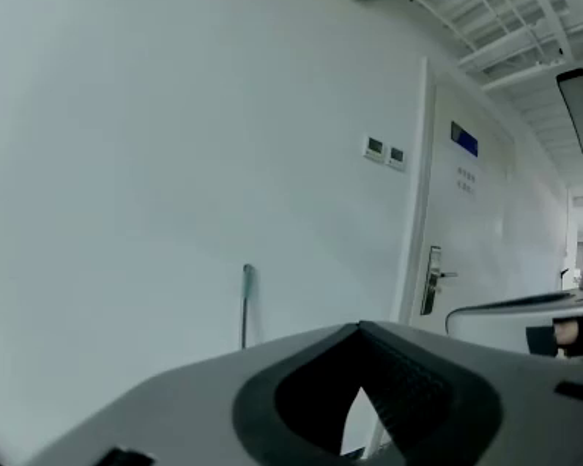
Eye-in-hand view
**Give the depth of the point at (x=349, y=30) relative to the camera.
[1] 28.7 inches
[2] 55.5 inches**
[1] 28.7 inches

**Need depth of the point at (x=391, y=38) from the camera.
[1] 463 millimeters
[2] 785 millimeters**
[2] 785 millimeters

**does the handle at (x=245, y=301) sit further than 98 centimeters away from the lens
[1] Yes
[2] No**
[2] No

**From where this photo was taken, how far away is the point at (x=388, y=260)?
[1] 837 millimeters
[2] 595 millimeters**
[1] 837 millimeters

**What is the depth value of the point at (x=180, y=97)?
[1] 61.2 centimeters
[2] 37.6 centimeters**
[1] 61.2 centimeters

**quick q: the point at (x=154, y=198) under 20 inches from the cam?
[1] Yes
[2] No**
[2] No

